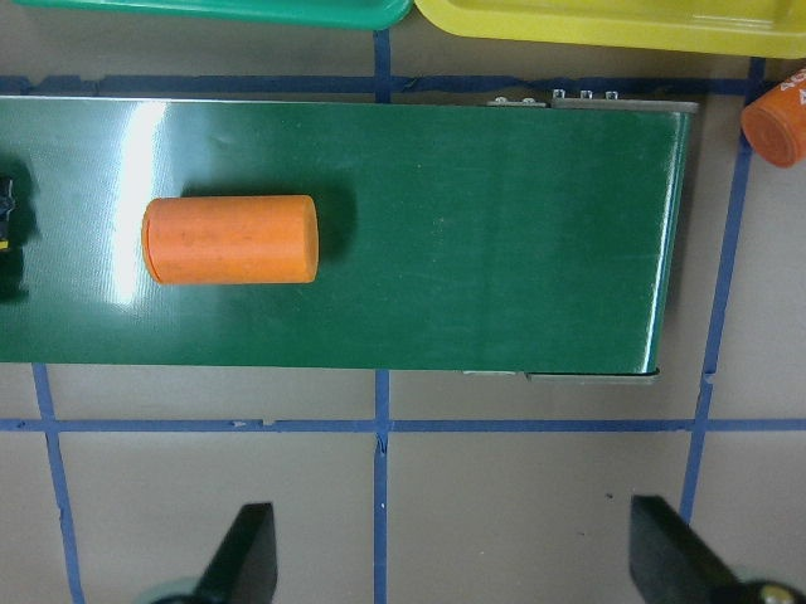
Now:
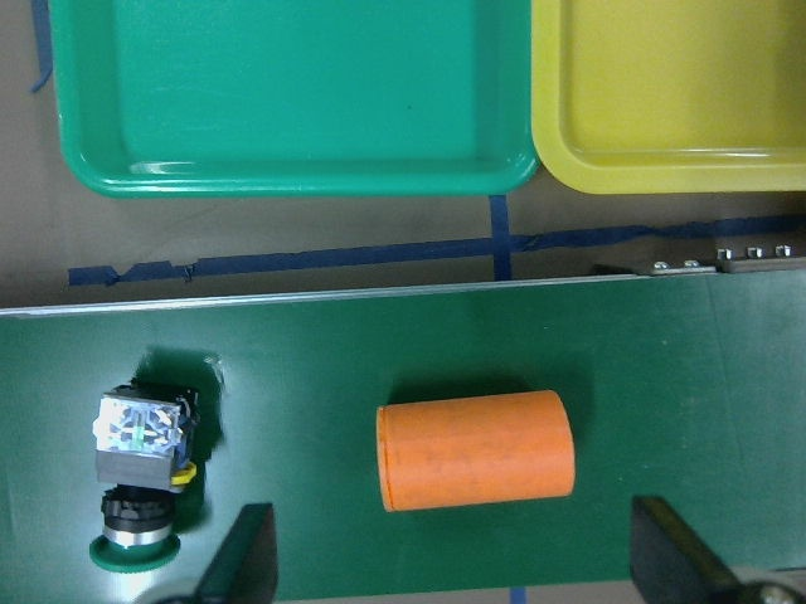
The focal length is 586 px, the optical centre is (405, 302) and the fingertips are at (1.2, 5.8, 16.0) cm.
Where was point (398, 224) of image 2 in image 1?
[289, 56]
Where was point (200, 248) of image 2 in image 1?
[108, 65]
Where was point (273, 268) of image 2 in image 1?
[174, 89]
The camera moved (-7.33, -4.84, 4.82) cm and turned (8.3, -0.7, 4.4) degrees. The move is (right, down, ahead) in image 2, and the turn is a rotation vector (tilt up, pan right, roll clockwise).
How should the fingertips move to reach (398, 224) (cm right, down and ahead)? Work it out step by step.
In image 1: (289, 56)
Lens distortion: small
With the camera's turn undone = (289, 56) rotated by (-8.3, 0.7, -4.4) degrees = (287, 160)
Shift in x = 287 - 398 = -111 px
Pixels from centre = 287 - 405 = -118 px
Depth = (focal length * move right - pixels from centre * move ahead) / shift = (586 * (-7.33) - (-118) * 4.82) / (-111) = (-4295.38 - (-568.76)) / (-111) = -3726.62 / (-111) = 33.6 cm
Right of the camera = (x - centre x) * depth / focal length = (398 - 405) * 33.6 / 586 = -0.4 cm
Down from the camera = (y - centre y) * depth / focal length = (224 - 302) * 33.6 / 586 = -4.5 cm
Offset = (right, down, depth) - fingertips = (-0.4, -4.5, 33.6) - (1.2, 5.8, 16.0) = (-1.6, -10.3, 17.6) cm
If I closed now, would that point be between the fingertips? no
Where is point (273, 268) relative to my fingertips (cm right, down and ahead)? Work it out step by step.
In image 1: (174, 89)
Lens distortion: small
With the camera's turn undone = (174, 89) rotated by (-8.3, 0.7, -4.4) degrees = (179, 199)
Shift in x = 179 - 273 = -94 px
Pixels from centre = 179 - 405 = -226 px
Depth = (focal length * move right - pixels from centre * move ahead) / shift = (586 * (-7.33) - (-226) * 4.82) / (-94) = (-4295.38 - (-1089.32)) / (-94) = -3206.06 / (-94) = 34.1 cm
Right of the camera = (x - centre x) * depth / focal length = (273 - 405) * 34.1 / 586 = -7.7 cm
Down from the camera = (y - centre y) * depth / focal length = (268 - 302) * 34.1 / 586 = -2.0 cm
Offset = (right, down, depth) - fingertips = (-7.7, -2.0, 34.1) - (1.2, 5.8, 16.0) = (-8.9, -7.8, 18.1) cm
If I closed now, would that point be between the fingertips? no
